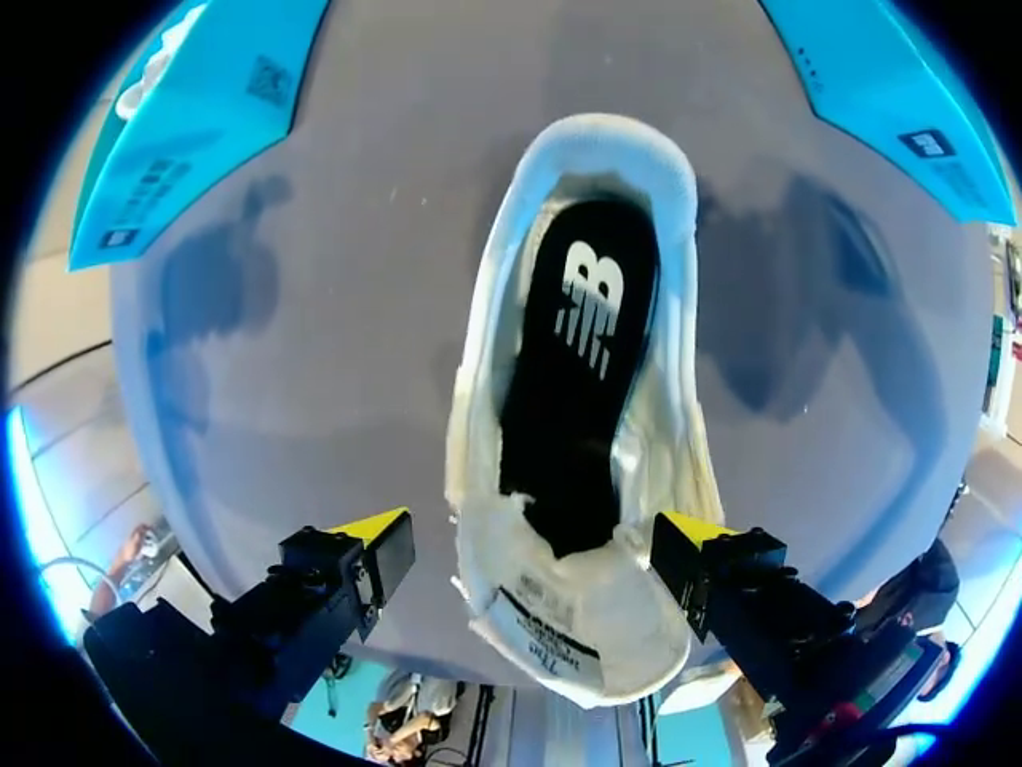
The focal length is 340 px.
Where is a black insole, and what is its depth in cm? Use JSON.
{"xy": [598, 259], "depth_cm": 13.4}
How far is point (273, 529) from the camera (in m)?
0.26
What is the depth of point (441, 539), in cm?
24.2
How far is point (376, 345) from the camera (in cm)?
19.6
